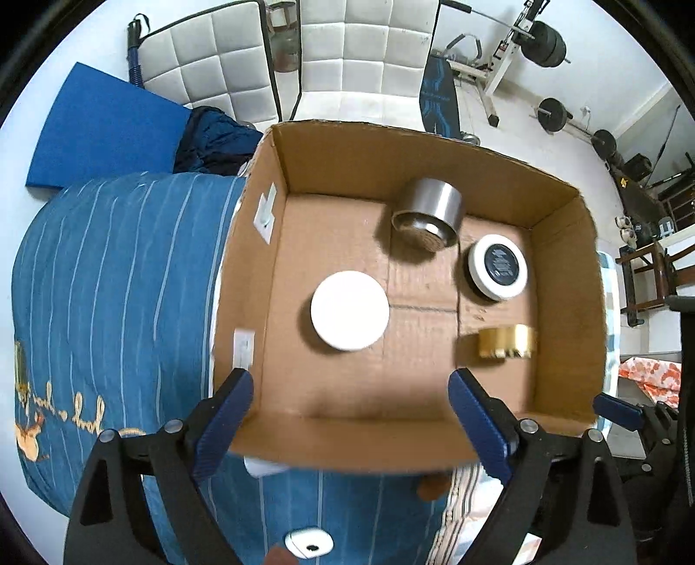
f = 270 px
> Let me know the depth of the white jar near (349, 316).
222 millimetres
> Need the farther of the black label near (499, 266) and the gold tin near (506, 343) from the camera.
the black label
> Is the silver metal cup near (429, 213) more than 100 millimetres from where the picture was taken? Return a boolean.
true
